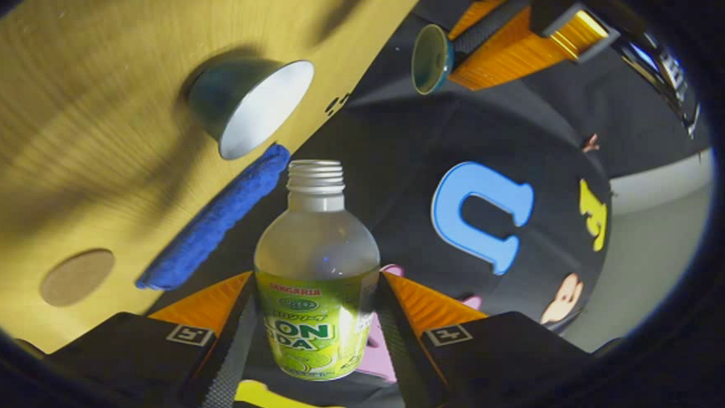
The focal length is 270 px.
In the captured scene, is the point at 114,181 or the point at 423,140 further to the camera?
the point at 423,140

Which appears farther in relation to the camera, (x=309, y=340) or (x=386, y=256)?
(x=386, y=256)

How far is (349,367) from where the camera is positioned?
136 millimetres

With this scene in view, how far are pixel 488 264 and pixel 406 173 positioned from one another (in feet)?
1.059

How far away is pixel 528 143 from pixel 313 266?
839 mm

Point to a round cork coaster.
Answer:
(75,276)

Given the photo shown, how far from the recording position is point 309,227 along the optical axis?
11.5 cm

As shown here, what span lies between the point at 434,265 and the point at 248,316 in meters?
0.509

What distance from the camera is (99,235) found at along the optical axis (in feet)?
0.425

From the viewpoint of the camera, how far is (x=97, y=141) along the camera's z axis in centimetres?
8.4

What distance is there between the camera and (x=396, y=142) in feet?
2.135

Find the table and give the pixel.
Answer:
(59, 81)

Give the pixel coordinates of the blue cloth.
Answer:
[212, 222]

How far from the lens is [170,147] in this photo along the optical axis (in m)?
0.161

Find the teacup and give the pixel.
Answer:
(250, 102)

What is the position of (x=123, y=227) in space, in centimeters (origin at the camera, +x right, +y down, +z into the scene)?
(-20.7, 3.1, 16.1)

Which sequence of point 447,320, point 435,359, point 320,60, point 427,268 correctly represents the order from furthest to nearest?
point 427,268 → point 320,60 → point 447,320 → point 435,359

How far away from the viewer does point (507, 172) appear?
25.83 inches

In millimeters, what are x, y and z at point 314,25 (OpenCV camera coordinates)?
(-40, -202, 204)

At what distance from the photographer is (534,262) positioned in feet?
1.908

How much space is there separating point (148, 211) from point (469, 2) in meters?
0.733

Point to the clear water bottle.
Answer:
(316, 239)
